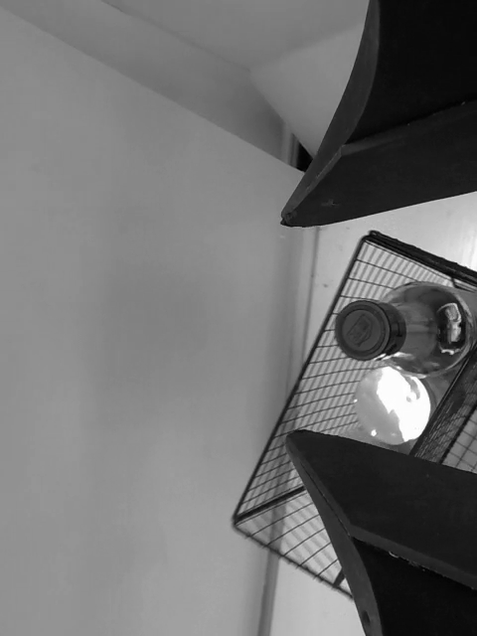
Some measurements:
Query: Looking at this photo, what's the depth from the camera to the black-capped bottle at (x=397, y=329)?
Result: 199 mm
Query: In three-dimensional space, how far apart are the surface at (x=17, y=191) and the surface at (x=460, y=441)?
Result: 481 mm
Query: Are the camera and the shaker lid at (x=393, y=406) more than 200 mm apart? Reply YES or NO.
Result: YES
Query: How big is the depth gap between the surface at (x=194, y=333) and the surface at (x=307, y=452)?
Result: 325 mm
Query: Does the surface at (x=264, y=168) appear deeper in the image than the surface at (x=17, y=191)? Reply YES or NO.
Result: YES
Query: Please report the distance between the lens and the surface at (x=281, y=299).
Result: 562 mm
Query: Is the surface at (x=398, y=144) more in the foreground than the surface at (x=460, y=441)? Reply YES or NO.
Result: YES
